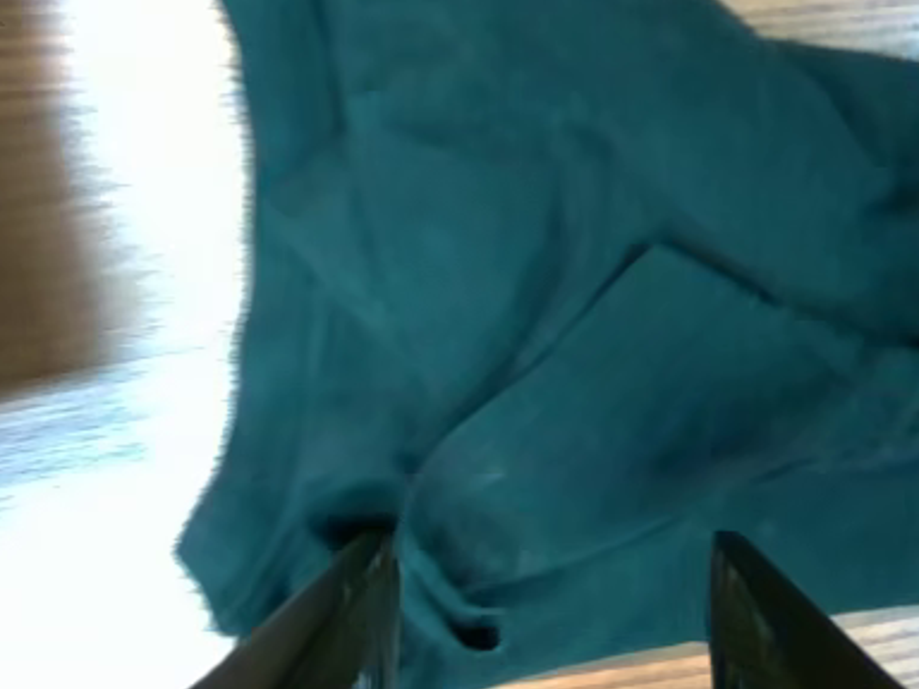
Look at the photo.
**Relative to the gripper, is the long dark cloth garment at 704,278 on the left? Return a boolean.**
false

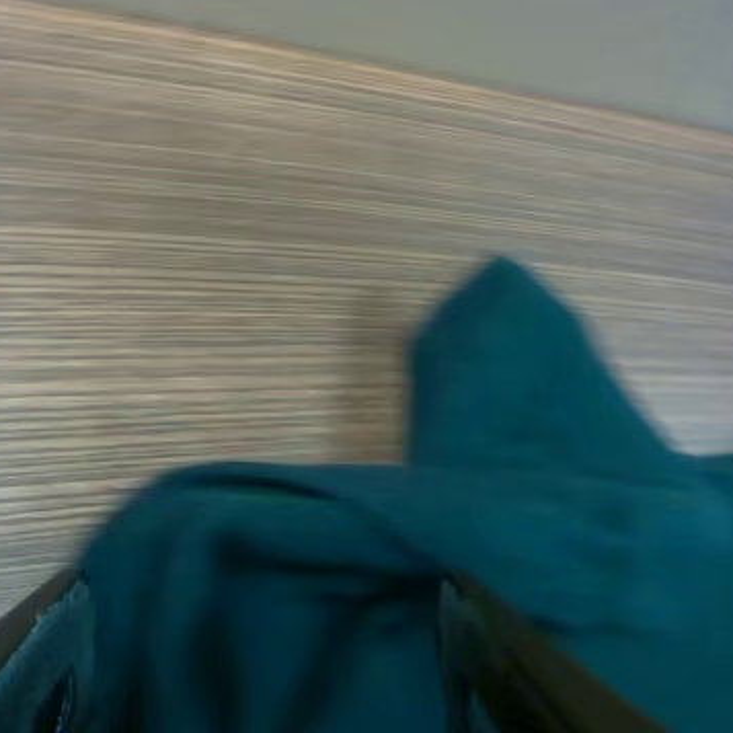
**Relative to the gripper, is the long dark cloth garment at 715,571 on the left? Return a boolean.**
false

